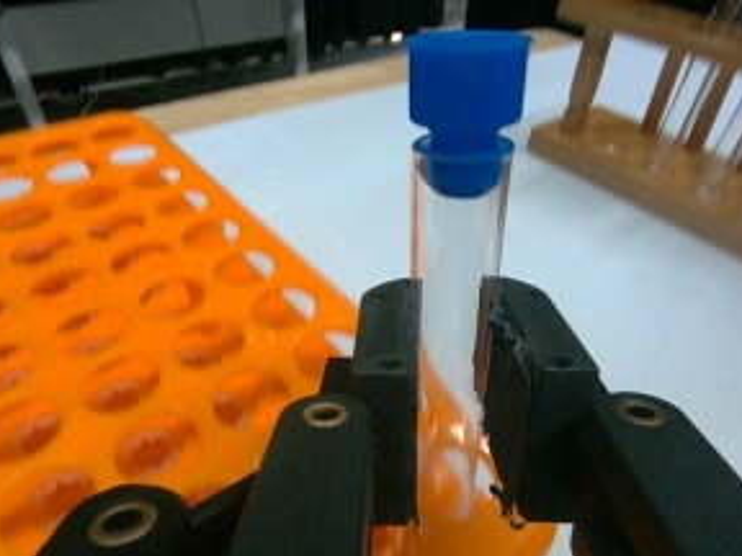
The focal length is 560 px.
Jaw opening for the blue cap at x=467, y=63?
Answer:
0.012 m
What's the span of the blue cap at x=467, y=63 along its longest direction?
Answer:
0.018 m
